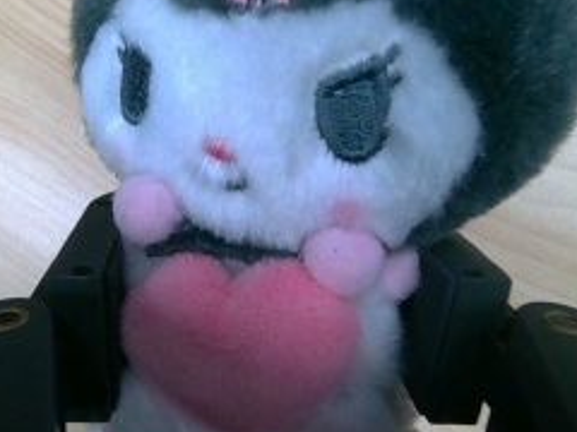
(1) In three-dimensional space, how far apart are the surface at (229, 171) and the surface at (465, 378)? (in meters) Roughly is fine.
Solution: 0.05 meters
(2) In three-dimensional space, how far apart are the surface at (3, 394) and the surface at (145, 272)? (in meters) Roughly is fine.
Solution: 0.03 meters
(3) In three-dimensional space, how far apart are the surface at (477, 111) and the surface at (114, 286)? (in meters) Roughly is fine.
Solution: 0.06 meters
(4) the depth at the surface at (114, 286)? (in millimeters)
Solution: 77 millimeters
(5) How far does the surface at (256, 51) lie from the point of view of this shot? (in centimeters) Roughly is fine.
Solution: 7 centimeters
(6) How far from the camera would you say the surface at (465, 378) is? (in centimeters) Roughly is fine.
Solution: 8 centimeters
